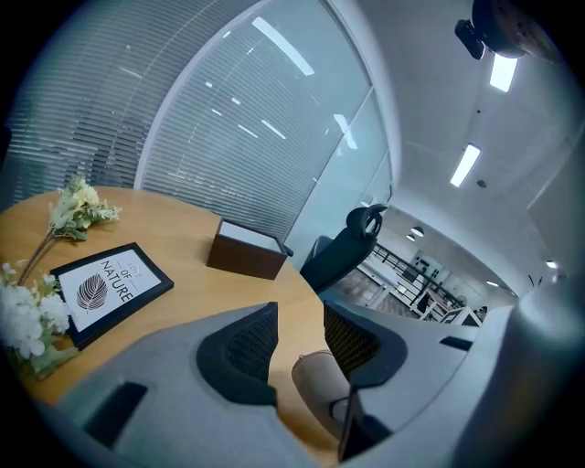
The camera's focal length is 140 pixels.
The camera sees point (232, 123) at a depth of 52.3 centimetres.
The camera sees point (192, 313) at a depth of 18.7 centimetres.
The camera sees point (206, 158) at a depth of 54.2 centimetres.
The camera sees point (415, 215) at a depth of 286.6 centimetres.
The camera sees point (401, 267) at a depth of 379.1 centimetres.
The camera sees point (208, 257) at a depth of 30.1 centimetres.
